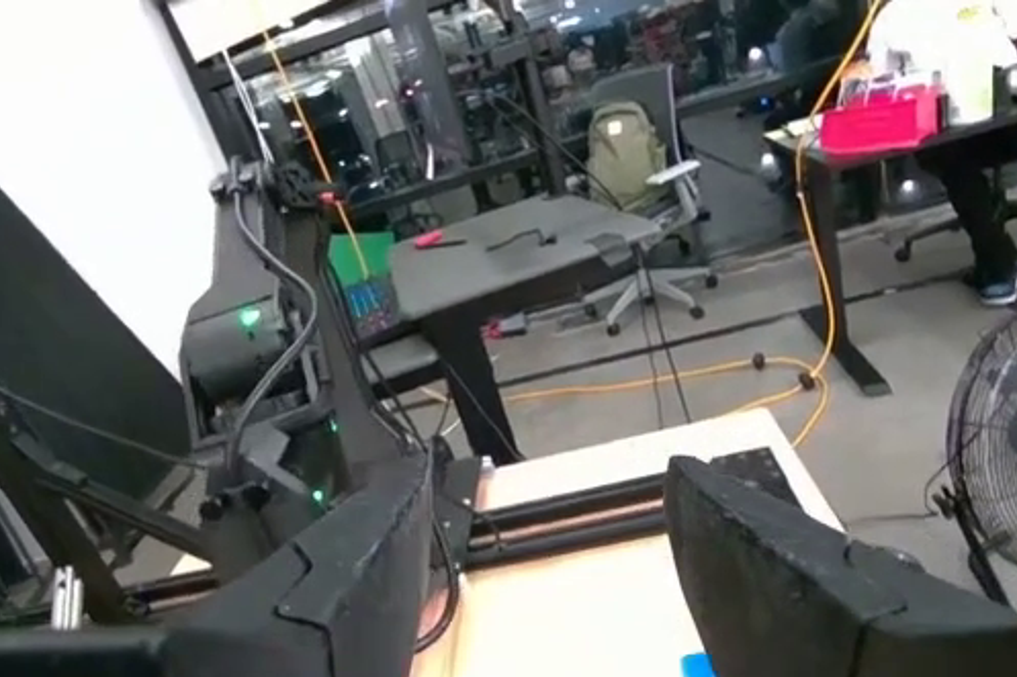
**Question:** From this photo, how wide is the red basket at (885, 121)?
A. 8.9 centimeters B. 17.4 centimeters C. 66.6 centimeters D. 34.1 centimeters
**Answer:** B

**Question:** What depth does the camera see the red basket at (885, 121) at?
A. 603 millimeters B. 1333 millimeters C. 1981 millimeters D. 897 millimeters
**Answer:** C

